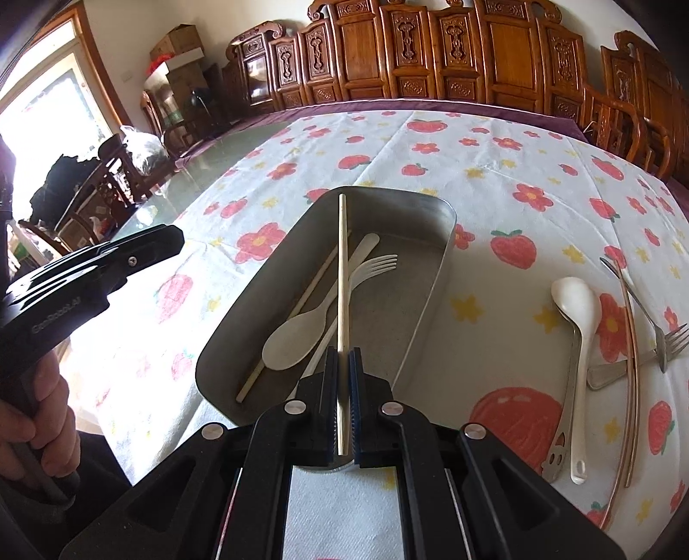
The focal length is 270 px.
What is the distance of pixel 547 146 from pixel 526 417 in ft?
1.54

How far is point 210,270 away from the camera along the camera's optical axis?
0.30 metres

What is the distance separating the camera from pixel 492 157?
1.041ft

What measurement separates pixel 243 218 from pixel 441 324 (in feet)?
0.98

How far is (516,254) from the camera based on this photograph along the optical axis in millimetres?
209

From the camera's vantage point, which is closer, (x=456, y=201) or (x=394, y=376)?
(x=394, y=376)

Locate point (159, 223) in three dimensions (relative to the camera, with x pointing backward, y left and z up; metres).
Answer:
(-0.458, 0.394, 0.145)

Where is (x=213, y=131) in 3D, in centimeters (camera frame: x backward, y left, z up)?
(-137.5, 86.0, 106.0)

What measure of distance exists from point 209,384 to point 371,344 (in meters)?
0.12

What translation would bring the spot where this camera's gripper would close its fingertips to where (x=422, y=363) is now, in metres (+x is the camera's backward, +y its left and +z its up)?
(-0.047, -0.055, -0.015)

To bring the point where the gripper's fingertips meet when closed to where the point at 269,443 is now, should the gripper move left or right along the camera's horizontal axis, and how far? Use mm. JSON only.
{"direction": "left", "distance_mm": 21}

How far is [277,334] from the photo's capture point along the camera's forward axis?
0.19 meters

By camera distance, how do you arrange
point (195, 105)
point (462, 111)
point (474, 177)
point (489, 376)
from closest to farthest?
point (489, 376) < point (474, 177) < point (462, 111) < point (195, 105)

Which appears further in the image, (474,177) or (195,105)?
(195,105)

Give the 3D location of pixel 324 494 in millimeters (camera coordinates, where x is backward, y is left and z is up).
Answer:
(-135, 12, -132)

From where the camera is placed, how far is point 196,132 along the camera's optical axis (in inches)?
51.79

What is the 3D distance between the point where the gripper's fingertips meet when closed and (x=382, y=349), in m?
0.07

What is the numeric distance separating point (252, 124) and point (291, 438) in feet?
5.26

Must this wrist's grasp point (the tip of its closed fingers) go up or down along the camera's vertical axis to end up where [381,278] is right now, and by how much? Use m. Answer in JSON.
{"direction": "up", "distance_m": 0.047}

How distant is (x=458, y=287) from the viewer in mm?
206

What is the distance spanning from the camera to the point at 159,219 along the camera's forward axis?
1.540 ft

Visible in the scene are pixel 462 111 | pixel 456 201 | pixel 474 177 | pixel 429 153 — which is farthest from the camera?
pixel 462 111

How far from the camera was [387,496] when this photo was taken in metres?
0.13

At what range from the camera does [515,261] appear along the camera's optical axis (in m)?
0.20

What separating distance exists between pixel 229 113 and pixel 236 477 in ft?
6.80

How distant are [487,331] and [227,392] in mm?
199
